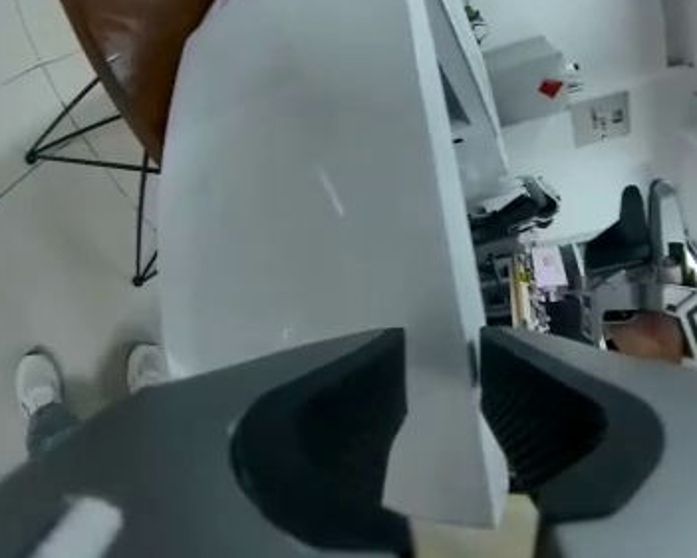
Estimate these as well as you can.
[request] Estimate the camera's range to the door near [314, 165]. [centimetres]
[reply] 13.0 centimetres
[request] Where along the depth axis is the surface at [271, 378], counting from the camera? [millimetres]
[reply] 70 millimetres
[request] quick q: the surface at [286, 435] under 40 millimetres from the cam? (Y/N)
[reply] N
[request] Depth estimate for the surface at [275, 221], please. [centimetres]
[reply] 14.5 centimetres
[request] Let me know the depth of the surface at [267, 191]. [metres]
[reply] 0.147 metres
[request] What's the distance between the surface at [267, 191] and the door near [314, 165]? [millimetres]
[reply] 31 millimetres
